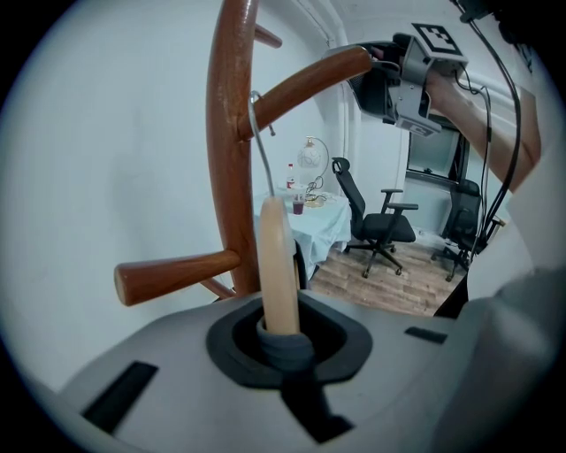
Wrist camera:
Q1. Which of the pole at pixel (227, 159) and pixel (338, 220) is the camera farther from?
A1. pixel (338, 220)

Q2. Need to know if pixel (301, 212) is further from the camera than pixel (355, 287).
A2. No

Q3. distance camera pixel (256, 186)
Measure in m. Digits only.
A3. 0.934

